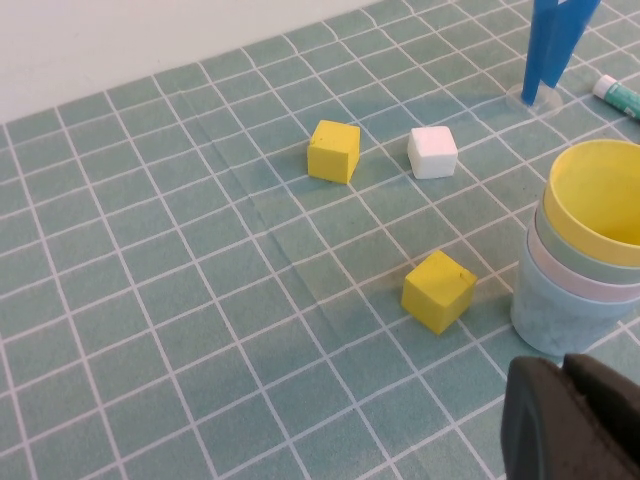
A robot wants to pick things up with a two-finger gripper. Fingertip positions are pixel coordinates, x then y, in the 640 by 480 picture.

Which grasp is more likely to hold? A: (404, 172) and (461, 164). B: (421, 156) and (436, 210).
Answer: A

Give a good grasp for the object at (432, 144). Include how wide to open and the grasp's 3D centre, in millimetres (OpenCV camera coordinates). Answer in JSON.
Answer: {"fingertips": [[397, 163], [462, 157]], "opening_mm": 56, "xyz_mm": [92, -74, 522]}

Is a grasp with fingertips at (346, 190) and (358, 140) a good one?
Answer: Yes

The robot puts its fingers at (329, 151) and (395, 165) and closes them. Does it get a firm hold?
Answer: No

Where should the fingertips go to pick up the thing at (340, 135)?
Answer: [[302, 153], [367, 169]]

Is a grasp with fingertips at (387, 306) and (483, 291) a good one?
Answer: Yes

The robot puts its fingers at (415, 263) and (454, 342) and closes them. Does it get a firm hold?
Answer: Yes

